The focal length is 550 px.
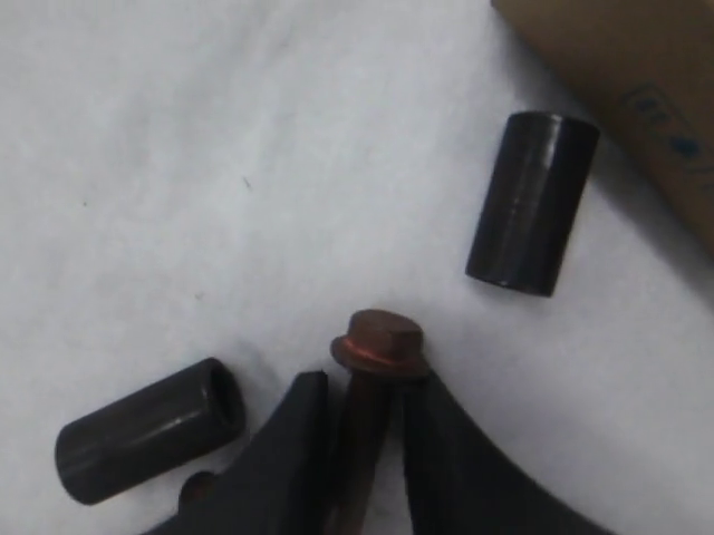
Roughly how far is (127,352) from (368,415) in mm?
57

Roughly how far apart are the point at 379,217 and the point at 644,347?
66mm

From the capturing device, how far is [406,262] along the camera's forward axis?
0.121m

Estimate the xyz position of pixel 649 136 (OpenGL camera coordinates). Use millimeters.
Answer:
(53, 20, -103)

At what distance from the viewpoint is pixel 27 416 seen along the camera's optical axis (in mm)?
123

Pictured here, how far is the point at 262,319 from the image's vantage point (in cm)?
12.2

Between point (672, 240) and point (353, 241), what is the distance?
0.070 metres

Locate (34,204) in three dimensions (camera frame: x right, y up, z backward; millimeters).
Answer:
(-72, 9, -120)

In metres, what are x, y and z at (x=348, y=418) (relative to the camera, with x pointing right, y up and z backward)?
(-0.003, -0.034, -0.107)

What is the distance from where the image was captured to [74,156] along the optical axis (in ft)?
0.391

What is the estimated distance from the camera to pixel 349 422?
0.107m

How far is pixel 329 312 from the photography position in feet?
0.400

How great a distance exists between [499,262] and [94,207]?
0.087 m

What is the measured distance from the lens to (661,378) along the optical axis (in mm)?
123

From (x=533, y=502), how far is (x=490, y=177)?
0.069 m

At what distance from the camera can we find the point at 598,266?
0.399 feet

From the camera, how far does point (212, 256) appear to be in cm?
12.1

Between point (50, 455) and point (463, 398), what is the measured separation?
9.3 centimetres
